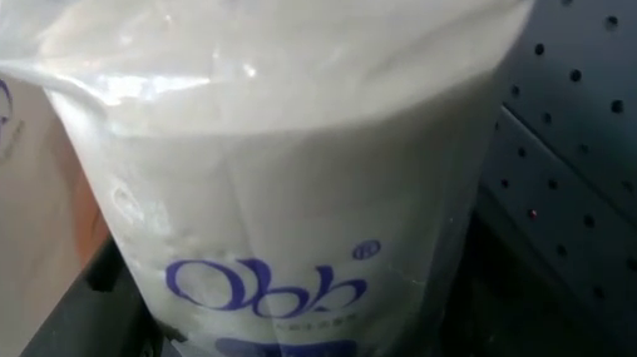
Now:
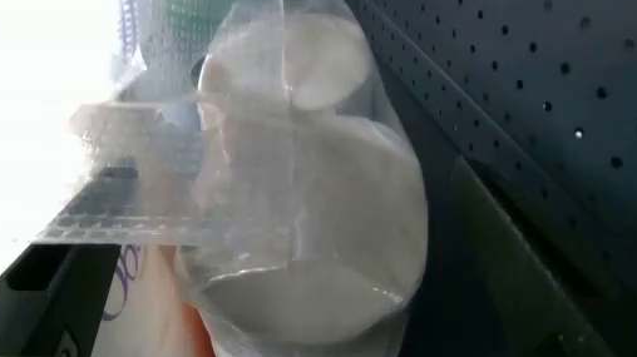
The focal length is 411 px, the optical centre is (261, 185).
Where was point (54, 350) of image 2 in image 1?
on the gripper
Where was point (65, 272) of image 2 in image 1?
on the gripper
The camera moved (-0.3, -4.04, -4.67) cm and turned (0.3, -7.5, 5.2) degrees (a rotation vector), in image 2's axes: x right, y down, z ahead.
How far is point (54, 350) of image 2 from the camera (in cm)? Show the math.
Same point in image 1: it moves with the camera, so can't triangulate
Depth by eye ≈ 7.4 cm
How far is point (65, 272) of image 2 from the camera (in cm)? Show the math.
Same point in image 1: it moves with the camera, so can't triangulate
Depth by eye ≈ 7.9 cm
